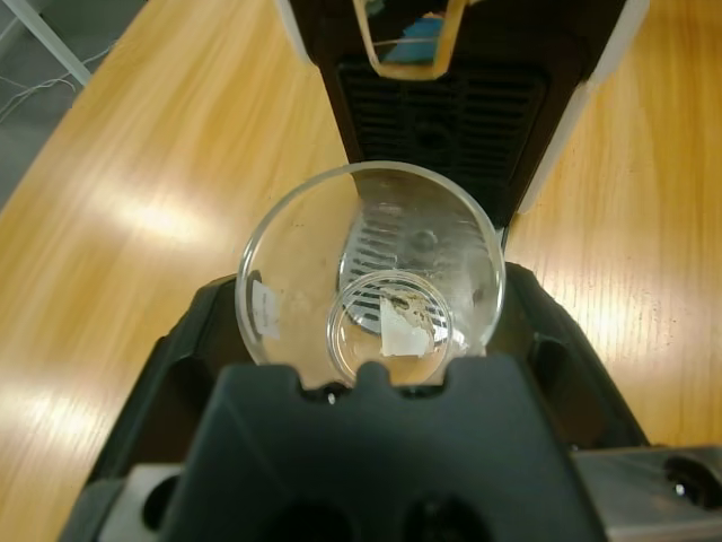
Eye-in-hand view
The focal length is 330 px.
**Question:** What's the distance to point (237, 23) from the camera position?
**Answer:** The image puts point (237, 23) at a depth of 315 millimeters.

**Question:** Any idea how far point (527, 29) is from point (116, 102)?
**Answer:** Point (527, 29) and point (116, 102) are 365 millimeters apart.

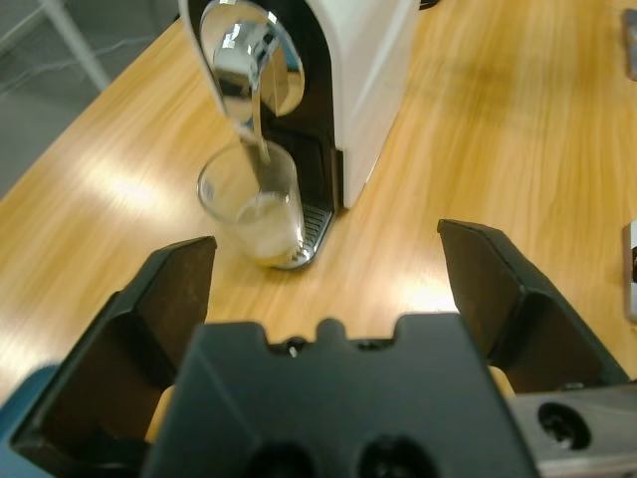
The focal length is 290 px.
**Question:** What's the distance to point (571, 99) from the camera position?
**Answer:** The image puts point (571, 99) at a depth of 378 millimeters.

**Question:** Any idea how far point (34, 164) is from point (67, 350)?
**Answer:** Point (34, 164) and point (67, 350) are 272 millimeters apart.

